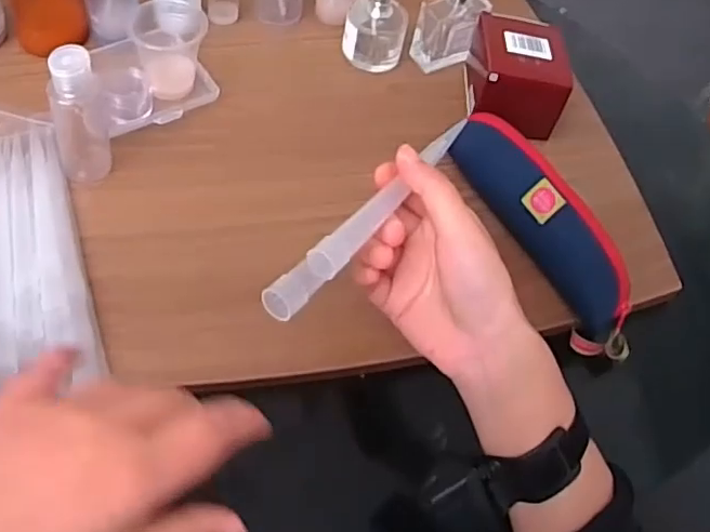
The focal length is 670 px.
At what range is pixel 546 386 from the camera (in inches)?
14.15

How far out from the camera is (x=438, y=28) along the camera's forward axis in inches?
22.10

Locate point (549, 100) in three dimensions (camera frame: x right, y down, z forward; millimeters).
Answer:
(169, -122, 533)

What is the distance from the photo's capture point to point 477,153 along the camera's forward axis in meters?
0.50

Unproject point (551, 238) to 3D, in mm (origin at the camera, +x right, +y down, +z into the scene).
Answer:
(147, -12, 478)

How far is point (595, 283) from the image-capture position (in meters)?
0.47

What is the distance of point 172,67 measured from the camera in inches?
20.18

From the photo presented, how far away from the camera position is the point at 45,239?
1.369ft

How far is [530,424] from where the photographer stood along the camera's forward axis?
36.2 cm

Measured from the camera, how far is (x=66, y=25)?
20.21 inches

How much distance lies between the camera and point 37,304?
388 mm

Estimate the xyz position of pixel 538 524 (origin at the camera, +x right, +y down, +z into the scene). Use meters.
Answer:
(0.122, 0.155, 0.370)
